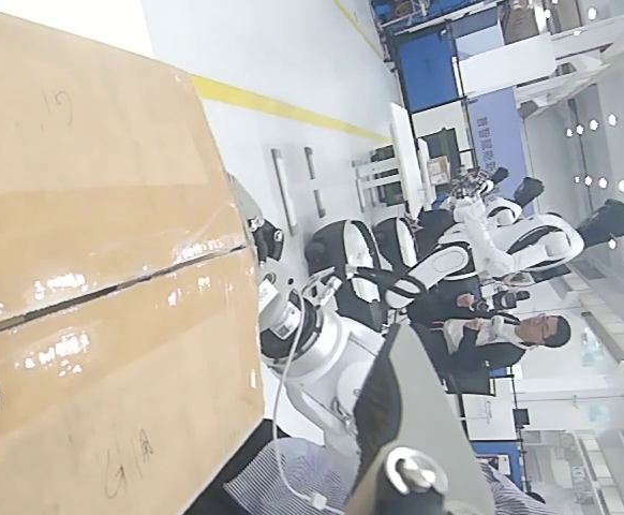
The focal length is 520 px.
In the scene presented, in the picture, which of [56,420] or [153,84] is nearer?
[56,420]

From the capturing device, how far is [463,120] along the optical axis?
24.291 ft

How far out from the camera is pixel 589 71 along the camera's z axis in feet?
25.022

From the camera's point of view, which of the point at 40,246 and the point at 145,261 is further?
the point at 145,261

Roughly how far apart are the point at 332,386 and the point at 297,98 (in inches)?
141.62

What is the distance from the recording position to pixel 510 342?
12.982ft

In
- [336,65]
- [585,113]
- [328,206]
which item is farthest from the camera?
[585,113]

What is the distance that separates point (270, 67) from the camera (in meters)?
3.401

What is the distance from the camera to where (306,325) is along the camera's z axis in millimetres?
447

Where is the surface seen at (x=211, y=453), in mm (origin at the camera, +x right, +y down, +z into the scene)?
(-50, 104, 265)

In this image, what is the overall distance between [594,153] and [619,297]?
180.9 cm

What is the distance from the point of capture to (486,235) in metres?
3.227

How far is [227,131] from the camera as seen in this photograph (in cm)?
253.3

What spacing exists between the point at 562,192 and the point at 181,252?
8.106 meters

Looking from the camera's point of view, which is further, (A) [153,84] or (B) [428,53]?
(B) [428,53]

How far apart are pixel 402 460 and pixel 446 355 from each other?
4230 mm

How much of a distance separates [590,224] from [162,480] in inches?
133.31

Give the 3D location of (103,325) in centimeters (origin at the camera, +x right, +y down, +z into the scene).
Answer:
(-8.2, 2.7, 19.5)

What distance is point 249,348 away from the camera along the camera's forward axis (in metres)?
0.331

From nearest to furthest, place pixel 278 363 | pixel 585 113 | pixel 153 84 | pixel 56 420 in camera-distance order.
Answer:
pixel 56 420
pixel 153 84
pixel 278 363
pixel 585 113

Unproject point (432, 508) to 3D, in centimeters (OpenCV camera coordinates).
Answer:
(1.8, 3.7, 8.0)

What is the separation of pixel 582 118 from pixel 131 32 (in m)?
8.072

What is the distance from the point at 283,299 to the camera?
429 millimetres
